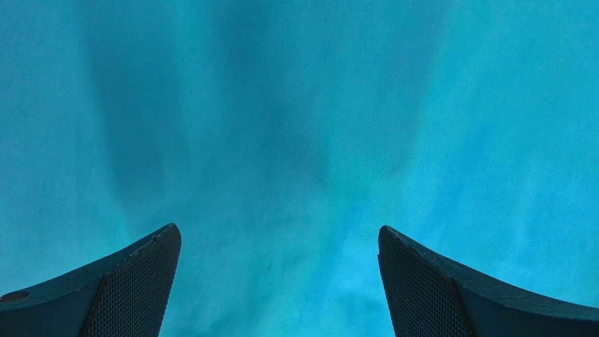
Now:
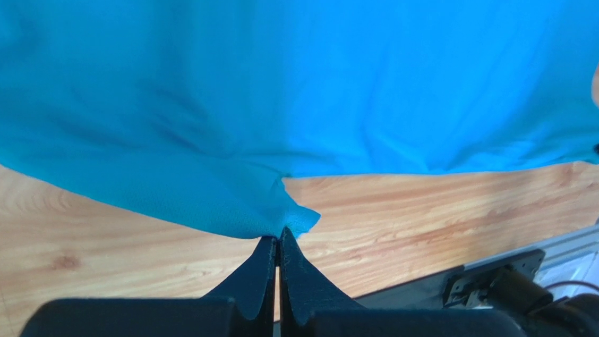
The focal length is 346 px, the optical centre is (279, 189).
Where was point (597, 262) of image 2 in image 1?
out of view
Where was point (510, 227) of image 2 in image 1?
out of view
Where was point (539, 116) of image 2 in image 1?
out of view
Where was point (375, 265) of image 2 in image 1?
out of view
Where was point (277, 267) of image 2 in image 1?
on the gripper
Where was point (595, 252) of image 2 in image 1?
out of view
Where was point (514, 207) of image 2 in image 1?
out of view
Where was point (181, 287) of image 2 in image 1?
out of view
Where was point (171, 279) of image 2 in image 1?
out of view
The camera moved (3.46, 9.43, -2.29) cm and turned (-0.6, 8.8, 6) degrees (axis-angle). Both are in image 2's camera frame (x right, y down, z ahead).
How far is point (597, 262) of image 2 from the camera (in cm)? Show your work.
Match in image 1: out of view, so can't triangulate
Estimated depth ~ 64.4 cm
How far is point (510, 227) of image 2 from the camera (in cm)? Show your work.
Match in image 1: out of view, so can't triangulate
Estimated depth ~ 46.6 cm
